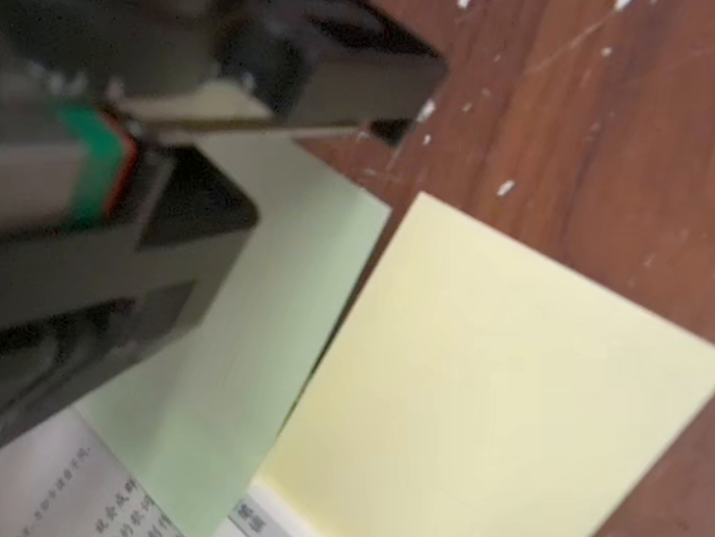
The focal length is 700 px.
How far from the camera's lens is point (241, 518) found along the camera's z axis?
0.147m

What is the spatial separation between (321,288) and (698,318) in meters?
0.063

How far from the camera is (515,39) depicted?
16.5 centimetres

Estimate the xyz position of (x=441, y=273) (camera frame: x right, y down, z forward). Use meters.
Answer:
(0.014, 0.002, 0.154)

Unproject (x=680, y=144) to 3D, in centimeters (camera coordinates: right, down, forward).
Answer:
(5.2, -1.9, 15.3)

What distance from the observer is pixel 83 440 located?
0.158 m

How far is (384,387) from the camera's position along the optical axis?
150mm

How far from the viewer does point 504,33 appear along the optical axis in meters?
0.166

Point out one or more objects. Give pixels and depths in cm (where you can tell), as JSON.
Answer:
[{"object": "yellow sticky note", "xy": [484, 427], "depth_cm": 14.5}, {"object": "green sticky note", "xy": [234, 348]}]

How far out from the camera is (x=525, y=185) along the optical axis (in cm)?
15.7

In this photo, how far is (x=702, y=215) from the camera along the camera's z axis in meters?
0.150

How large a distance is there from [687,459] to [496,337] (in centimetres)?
3.4

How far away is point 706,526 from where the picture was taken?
0.446ft
